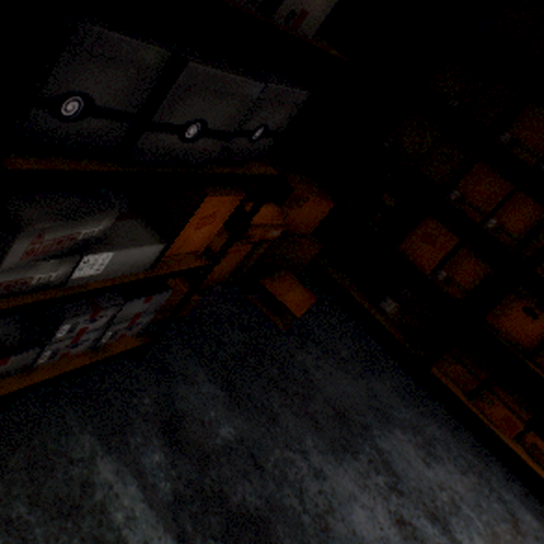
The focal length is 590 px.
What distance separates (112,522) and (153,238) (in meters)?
0.83

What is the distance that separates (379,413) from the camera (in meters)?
3.33

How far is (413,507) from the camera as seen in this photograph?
2873 mm

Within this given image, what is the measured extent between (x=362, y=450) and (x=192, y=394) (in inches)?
37.3

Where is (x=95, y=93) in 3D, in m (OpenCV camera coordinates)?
(-0.35, -0.35, 1.08)

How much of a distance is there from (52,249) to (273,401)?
5.31 ft

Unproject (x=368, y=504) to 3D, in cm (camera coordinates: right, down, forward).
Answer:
(36, 93, 268)

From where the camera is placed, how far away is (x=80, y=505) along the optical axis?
1.74 meters

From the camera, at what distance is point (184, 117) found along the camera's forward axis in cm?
133

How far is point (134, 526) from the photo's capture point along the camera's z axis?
1820 millimetres

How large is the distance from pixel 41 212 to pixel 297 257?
2.49 meters

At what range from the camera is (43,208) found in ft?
4.25

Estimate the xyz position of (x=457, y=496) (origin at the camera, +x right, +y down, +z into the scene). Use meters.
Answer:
(0.85, 1.05, 3.20)

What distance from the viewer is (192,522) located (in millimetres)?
1978

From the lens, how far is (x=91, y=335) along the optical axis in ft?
6.45

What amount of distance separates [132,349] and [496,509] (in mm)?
2154

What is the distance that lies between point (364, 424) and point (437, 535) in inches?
21.3

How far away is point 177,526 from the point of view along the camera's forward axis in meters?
1.93
